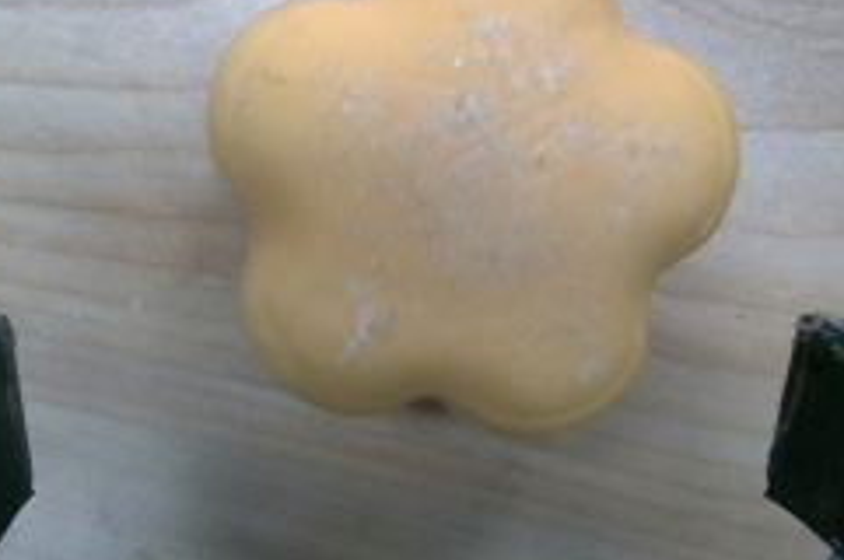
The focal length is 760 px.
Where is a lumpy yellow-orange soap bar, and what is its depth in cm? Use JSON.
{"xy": [478, 148], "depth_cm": 8.1}
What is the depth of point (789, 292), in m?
0.118
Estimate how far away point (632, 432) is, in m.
0.121
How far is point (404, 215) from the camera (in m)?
0.082
